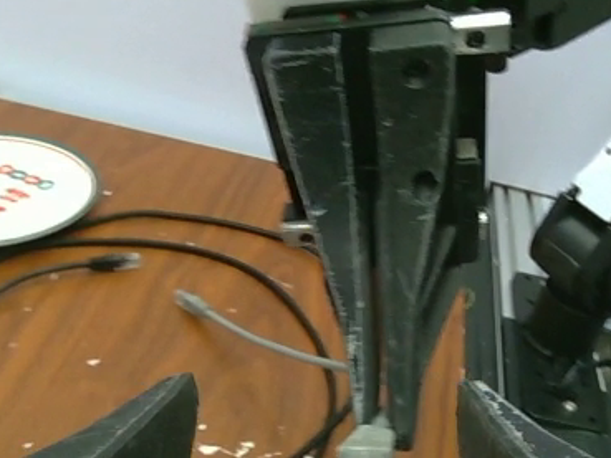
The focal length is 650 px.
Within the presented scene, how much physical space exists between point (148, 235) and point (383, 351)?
0.47m

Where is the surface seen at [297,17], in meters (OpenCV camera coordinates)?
(-0.002, -0.062, 0.198)

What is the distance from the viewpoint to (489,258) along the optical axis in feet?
2.24

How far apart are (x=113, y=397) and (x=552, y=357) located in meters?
0.36

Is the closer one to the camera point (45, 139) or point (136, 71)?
point (45, 139)

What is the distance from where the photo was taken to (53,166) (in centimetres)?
69.3

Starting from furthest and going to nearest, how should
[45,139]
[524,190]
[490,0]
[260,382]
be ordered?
[524,190] → [45,139] → [260,382] → [490,0]

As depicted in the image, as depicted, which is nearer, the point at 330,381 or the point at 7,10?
the point at 330,381

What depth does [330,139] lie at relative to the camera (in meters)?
0.19

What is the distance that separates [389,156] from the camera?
189 millimetres

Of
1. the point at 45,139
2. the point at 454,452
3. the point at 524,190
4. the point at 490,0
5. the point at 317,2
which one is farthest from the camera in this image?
the point at 524,190

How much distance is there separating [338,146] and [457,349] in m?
0.41

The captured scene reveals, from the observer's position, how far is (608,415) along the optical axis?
0.50 m

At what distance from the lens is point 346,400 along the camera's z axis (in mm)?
490

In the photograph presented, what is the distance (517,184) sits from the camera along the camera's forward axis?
31.98 inches

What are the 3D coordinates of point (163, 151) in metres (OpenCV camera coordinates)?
(-0.163, -0.089, 0.776)

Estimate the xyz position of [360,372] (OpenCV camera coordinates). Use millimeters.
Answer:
(17, 44, 194)

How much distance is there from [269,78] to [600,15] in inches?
7.06

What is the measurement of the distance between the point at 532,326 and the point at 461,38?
1.362 ft

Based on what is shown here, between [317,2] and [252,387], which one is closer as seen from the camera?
[317,2]

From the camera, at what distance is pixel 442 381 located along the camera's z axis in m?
0.52

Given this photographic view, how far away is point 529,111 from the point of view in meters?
0.76

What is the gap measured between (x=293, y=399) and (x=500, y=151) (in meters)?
0.46
